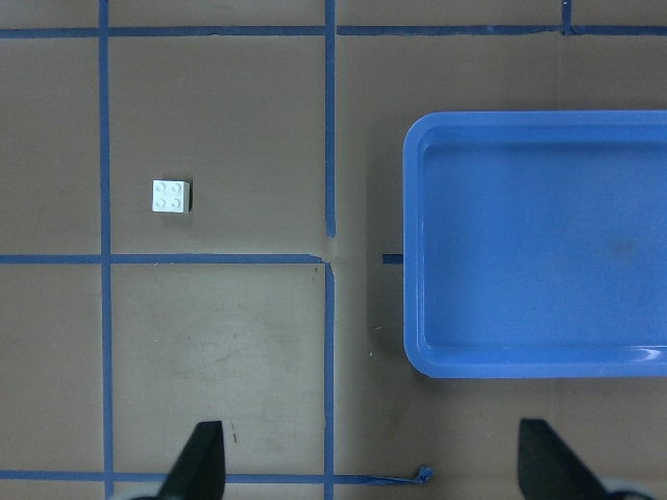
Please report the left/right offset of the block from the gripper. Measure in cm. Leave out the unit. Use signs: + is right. -19
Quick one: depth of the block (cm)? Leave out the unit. 50
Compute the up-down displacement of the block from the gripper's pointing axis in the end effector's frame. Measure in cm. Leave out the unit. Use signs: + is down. -8
